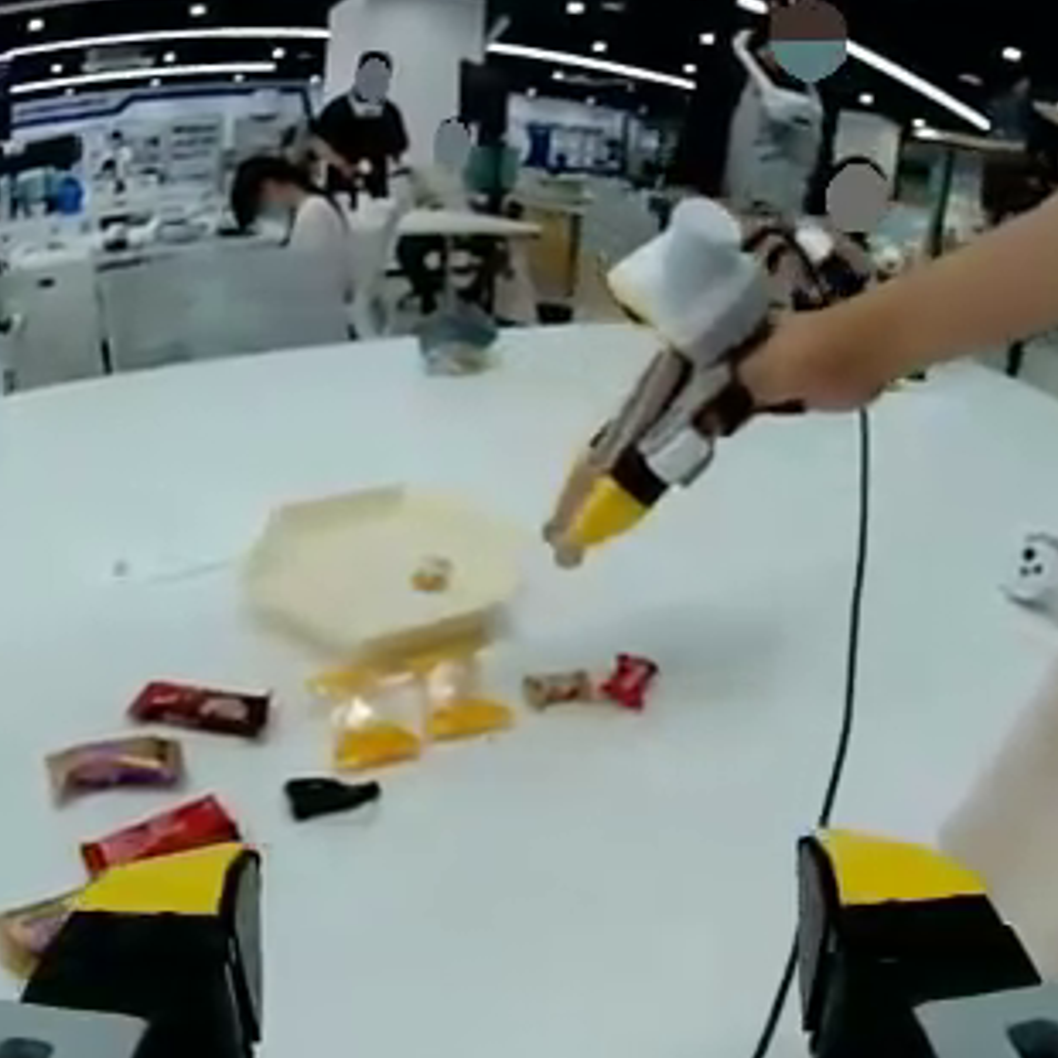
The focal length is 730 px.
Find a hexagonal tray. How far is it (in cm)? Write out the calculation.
Location: (332, 564)
Edges: (247, 575), (517, 575)
Apparent size = 517 - 247 = 270 px
Actual size ≈ 20.3 cm
Distance from the camera = focal length · actual size / apparent size = 730 · 20.3 / 270 = 54.9 cm
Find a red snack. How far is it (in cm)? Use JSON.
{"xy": [196, 827], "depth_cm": 32.2}
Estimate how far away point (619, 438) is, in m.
0.415
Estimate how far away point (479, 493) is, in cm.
70.8
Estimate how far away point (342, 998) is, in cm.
26.2
